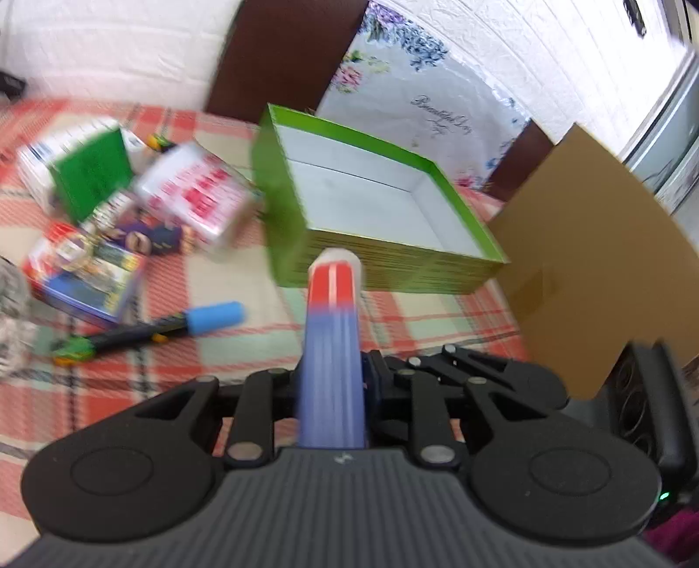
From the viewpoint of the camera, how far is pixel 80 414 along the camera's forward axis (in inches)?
5.13

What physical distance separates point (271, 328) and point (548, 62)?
78.6 centimetres

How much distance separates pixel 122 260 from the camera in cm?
18.9

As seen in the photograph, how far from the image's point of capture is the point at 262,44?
0.35 metres

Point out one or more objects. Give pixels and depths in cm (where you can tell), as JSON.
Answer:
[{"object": "blue-capped marker", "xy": [175, 328], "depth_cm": 18.6}, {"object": "white cap", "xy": [336, 256]}, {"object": "brown cardboard sheet", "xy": [603, 271], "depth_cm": 30.6}, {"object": "checked tablecloth", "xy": [415, 319], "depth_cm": 32.3}]

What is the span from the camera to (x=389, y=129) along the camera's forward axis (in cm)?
53.4

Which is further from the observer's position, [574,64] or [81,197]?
[574,64]

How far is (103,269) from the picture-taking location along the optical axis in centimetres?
17.7

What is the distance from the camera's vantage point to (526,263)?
1.368ft

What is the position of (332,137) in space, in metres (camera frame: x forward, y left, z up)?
(0.388, 0.011, 0.185)

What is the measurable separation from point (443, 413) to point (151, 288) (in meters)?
0.21

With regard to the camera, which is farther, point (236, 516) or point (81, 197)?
point (81, 197)

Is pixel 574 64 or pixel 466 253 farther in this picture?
pixel 574 64

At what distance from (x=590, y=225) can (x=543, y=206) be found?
0.283 ft

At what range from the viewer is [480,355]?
181 mm

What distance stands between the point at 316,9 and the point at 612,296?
534 millimetres

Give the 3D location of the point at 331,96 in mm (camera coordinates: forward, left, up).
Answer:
(449, 14, 289)

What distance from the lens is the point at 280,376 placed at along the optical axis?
101 millimetres
